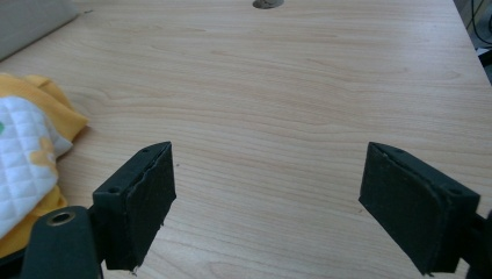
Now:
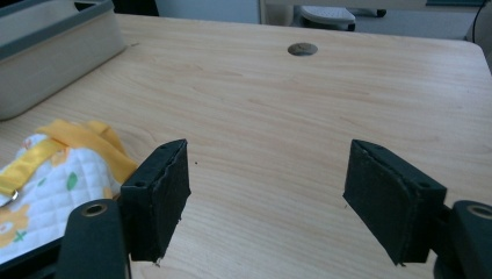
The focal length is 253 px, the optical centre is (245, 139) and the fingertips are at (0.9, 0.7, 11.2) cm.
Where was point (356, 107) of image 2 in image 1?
[325, 49]
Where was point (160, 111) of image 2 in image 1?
[116, 70]
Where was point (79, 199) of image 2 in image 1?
[7, 148]
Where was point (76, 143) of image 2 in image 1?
[3, 92]
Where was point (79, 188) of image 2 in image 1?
[7, 137]
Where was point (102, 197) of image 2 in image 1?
[39, 148]
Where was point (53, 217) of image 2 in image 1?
out of view
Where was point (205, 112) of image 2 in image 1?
[165, 67]
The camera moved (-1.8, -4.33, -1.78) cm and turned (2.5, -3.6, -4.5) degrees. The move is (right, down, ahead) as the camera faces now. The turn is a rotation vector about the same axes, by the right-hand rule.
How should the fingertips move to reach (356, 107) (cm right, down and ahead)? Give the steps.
In image 1: (325, 49)
Lens distortion: small
Corrected for the turn = (325, 49) rotated by (-2.5, 3.6, 4.5) degrees = (348, 67)
Disparity in y = 67 - 107 = -40 px
Pixels from centre = 67 - 139 = -72 px
Depth = (focal length × move down - pixels from centre × move ahead) / disparity = (253 × (-4.33) - (-72) × (-1.78)) / (-40) = (-1095.49 - 128.16) / (-40) = -1223.65 / (-40) = 30.6 cm
Right of the camera = (x - centre x) × depth / focal length = (356 - 245) × 30.6 / 253 = 13.4 cm
Down from the camera = (y - centre y) × depth / focal length = (107 - 139) × 30.6 / 253 = -3.9 cm
From the fingertips = (right, down, depth) - fingertips = (13.4, -3.9, 30.6) - (0.9, 0.7, 11.2) = (12.5, -4.6, 19.4) cm
Between the fingers? no
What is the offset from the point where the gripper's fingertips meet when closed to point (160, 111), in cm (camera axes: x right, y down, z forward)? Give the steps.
In image 1: (116, 70)
Lens distortion: small
Corrected for the turn = (116, 70) rotated by (-2.5, 3.6, 4.5) degrees = (142, 75)
Disparity in y = 75 - 111 = -36 px
Pixels from centre = 75 - 139 = -64 px
Depth = (focal length × move down - pixels from centre × move ahead) / disparity = (253 × (-4.33) - (-64) × (-1.78)) / (-36) = (-1095.49 - 113.92) / (-36) = -1209.41 / (-36) = 33.6 cm
Right of the camera = (x - centre x) × depth / focal length = (160 - 245) × 33.6 / 253 = -11.3 cm
Down from the camera = (y - centre y) × depth / focal length = (111 - 139) × 33.6 / 253 = -3.7 cm
From the fingertips = (right, down, depth) - fingertips = (-11.3, -3.7, 33.6) - (0.9, 0.7, 11.2) = (-12.2, -4.4, 22.4) cm
Between the fingers? no
